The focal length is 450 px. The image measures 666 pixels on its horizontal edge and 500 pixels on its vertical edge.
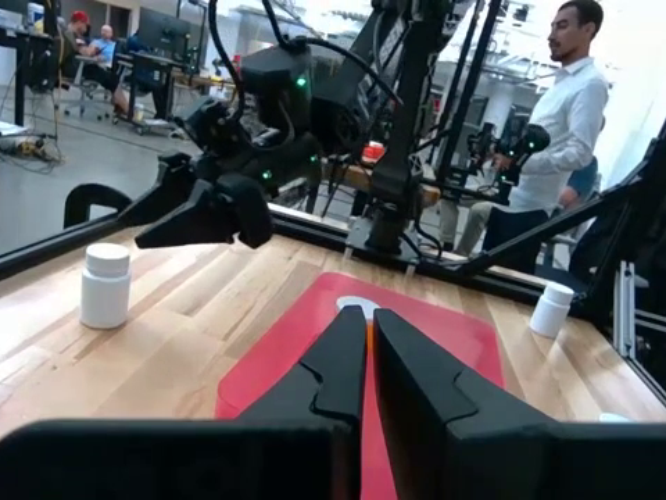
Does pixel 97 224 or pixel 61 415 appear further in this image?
pixel 97 224

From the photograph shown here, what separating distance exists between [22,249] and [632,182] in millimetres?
818

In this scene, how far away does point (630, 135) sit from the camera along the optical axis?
3609 mm

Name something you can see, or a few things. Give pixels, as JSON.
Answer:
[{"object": "person", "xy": [564, 96]}]

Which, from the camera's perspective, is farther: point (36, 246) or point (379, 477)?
point (36, 246)

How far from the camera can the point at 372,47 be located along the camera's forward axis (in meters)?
0.520

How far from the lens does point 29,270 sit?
1.550 ft

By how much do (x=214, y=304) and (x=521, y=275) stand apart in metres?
0.540

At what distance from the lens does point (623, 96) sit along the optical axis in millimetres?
3603

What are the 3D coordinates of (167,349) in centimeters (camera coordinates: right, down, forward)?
(-15.0, 9.0, 40.4)

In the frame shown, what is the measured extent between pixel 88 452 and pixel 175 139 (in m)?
4.971

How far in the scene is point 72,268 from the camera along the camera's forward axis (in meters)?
0.497

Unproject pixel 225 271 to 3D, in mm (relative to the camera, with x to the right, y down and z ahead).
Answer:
(-140, 28, 585)

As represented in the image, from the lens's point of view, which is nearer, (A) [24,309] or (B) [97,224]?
(A) [24,309]

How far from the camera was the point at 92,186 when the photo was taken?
63.3 cm

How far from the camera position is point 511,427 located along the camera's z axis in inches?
2.24

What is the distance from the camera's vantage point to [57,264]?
1.627ft

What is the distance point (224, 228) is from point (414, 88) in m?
0.391
